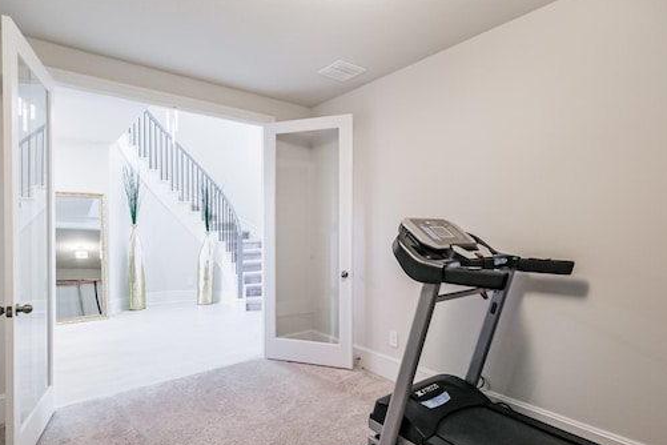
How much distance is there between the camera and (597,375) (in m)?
2.09

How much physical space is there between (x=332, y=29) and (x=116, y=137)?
4360mm

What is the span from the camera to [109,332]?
184 inches

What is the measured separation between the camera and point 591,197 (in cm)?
214

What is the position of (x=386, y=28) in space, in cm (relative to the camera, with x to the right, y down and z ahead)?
(34, -127, 252)

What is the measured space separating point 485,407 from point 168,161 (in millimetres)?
6547

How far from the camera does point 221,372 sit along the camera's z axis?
3.30 meters

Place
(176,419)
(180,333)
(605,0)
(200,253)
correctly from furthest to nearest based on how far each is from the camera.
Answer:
(200,253) > (180,333) > (176,419) > (605,0)

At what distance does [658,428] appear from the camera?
1896mm

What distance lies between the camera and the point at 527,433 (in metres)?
1.97

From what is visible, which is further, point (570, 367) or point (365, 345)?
point (365, 345)

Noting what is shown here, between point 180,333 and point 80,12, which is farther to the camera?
point 180,333

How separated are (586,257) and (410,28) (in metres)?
1.78

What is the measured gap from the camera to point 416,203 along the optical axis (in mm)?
3064

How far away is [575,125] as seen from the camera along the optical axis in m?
2.21

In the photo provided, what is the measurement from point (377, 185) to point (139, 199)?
4.66 meters

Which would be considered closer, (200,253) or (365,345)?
(365,345)

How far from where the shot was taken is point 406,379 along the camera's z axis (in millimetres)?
1986

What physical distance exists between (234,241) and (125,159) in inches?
89.3

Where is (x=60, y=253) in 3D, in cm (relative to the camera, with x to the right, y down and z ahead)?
(-388, 45, 517)

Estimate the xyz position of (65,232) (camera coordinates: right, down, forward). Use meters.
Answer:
(-3.85, 0.15, 5.25)

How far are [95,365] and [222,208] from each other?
3.85m

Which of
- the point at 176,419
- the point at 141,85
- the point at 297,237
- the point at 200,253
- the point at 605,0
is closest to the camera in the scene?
the point at 605,0
